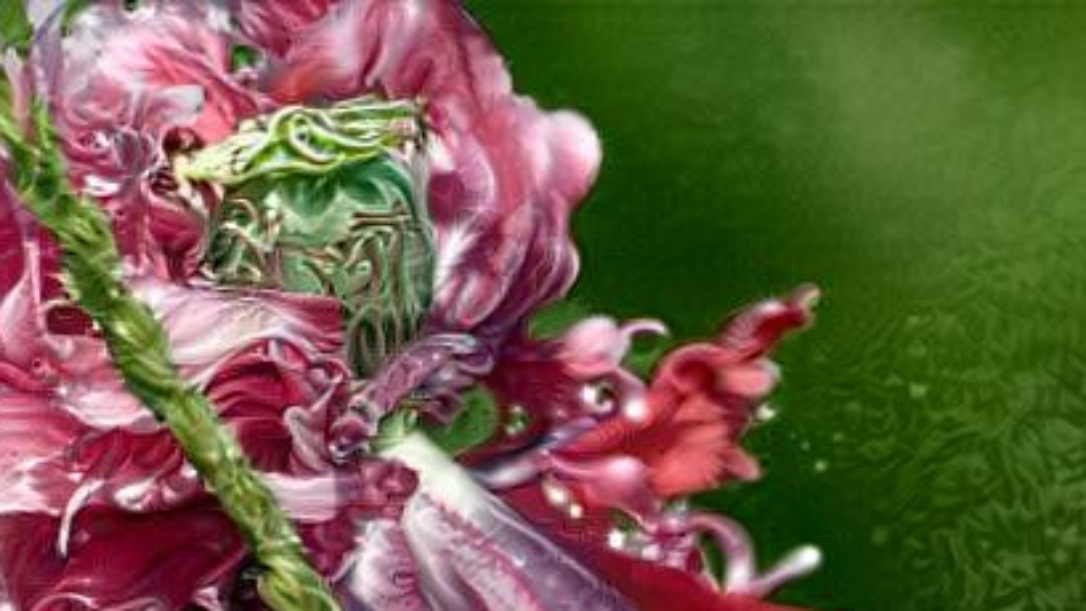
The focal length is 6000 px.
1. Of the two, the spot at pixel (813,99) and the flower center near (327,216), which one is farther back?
The spot at pixel (813,99).
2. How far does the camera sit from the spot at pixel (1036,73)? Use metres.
0.738 m.
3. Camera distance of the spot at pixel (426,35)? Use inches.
26.0 in.
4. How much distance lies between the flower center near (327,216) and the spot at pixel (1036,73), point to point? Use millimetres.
136 mm.
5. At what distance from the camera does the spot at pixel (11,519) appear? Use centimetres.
62.1 cm.
